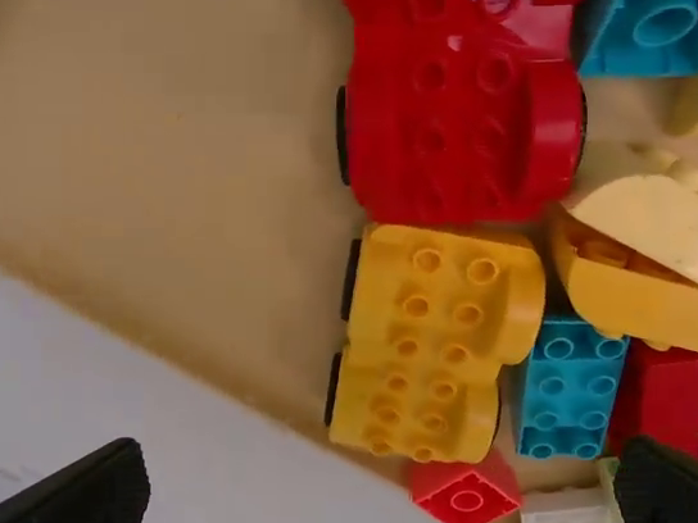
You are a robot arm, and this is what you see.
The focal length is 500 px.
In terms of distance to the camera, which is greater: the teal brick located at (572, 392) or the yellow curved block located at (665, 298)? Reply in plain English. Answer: Of the teal brick located at (572, 392) and the yellow curved block located at (665, 298), the one sitting further away is the teal brick.
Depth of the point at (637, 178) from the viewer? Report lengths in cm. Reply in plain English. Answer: The point at (637, 178) appears at a camera distance of 12.1 centimeters.
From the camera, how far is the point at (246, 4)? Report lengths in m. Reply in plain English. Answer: Relative to the camera, the point at (246, 4) sits at a depth of 0.142 meters.
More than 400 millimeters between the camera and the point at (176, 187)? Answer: No.
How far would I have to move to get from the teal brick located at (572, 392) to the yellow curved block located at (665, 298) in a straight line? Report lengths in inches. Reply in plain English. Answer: As the crow flies, the teal brick located at (572, 392) to the yellow curved block located at (665, 298) is 1.9 inches.
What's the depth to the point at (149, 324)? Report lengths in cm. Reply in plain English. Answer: The distance between the lens and the point at (149, 324) is 20.2 centimeters.
